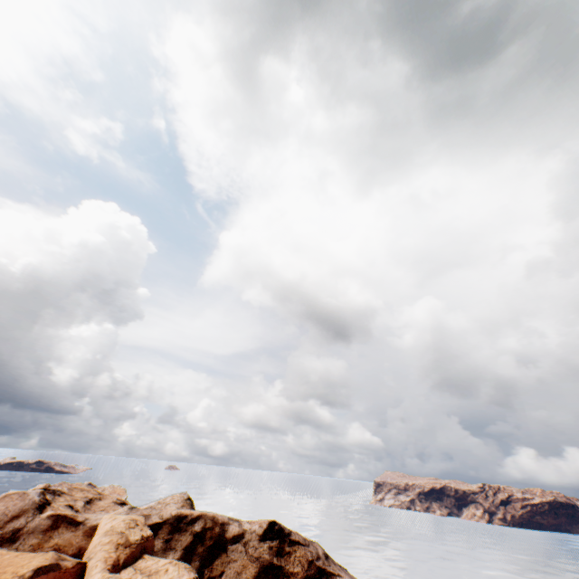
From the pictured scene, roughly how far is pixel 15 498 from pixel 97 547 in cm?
1799

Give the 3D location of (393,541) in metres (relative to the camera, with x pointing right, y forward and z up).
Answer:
(28.58, 79.19, -68.92)

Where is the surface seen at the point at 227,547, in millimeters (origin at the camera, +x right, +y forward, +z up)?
(-7666, 35812, -31951)

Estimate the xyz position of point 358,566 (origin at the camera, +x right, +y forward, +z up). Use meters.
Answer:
(13.51, 56.53, -54.15)

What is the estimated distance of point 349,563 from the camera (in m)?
58.1

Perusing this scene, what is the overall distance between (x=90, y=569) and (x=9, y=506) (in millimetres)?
19569

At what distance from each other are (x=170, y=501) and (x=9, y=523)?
679 inches

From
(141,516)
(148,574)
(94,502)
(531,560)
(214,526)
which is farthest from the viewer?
(531,560)

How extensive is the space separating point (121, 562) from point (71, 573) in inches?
147

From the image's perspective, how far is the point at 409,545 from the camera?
77188mm

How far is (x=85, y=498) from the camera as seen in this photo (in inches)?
1871

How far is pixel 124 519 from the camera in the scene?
98.6 ft

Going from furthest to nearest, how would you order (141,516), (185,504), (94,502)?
(94,502)
(185,504)
(141,516)

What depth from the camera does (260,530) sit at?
124 feet

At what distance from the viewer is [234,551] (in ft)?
117

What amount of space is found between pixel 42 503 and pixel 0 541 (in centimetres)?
411

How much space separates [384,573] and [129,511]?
4927cm

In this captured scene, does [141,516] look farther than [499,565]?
No

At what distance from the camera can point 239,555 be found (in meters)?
35.5

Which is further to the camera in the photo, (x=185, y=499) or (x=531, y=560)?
(x=531, y=560)

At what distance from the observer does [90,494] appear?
1973 inches

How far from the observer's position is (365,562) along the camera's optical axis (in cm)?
5969

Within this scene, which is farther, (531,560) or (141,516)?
(531,560)
